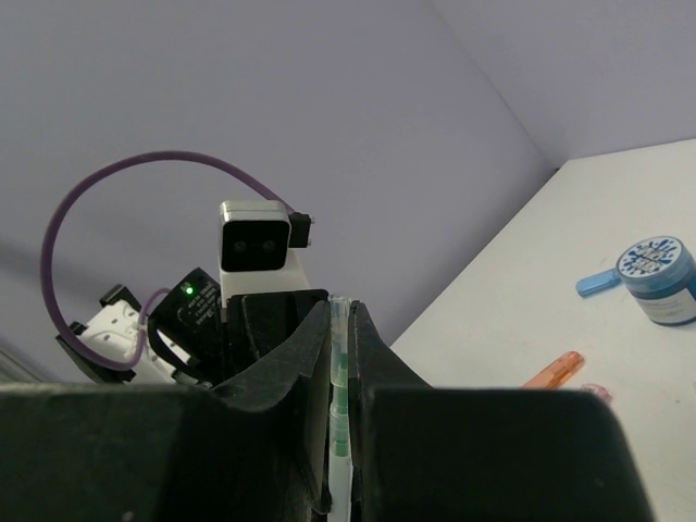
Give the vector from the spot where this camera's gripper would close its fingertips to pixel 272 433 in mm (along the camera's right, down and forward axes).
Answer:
(-4, 1, -101)

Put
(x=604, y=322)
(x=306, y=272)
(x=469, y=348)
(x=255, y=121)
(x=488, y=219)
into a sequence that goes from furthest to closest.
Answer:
(x=488, y=219)
(x=306, y=272)
(x=255, y=121)
(x=469, y=348)
(x=604, y=322)

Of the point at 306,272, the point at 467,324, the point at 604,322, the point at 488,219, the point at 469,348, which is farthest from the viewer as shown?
the point at 488,219

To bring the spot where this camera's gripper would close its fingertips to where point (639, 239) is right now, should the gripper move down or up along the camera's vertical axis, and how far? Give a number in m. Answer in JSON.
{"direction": "up", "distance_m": 0.043}

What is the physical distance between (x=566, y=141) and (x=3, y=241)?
3.359 feet

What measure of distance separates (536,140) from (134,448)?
1.026 metres

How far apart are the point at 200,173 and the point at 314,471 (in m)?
0.718

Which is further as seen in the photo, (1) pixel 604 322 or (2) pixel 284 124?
(2) pixel 284 124

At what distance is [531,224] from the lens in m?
0.809

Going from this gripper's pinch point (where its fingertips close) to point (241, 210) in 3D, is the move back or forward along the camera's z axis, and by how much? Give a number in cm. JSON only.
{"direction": "forward", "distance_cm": 10.7}

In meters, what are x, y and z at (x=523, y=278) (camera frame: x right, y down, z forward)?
(0.268, 0.034, 0.687)

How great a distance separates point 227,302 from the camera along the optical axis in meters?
0.253

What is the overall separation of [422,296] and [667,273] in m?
0.515

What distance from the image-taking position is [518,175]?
36.80 inches

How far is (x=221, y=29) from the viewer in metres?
0.730

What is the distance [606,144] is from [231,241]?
78.8cm

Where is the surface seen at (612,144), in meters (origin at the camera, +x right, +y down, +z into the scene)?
(0.471, -0.210, 0.780)

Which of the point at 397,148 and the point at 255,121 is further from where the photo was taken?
the point at 397,148

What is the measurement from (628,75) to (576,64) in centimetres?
8.5

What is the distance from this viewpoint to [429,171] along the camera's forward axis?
87.2cm

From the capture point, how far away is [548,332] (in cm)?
55.5

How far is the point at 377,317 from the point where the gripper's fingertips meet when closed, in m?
0.723

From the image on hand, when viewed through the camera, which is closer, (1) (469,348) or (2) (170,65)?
(1) (469,348)

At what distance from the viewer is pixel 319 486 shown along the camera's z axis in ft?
0.280

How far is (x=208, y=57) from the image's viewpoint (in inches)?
28.65

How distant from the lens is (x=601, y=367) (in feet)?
1.496

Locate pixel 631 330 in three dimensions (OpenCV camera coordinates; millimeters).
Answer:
(301, 79, 464)
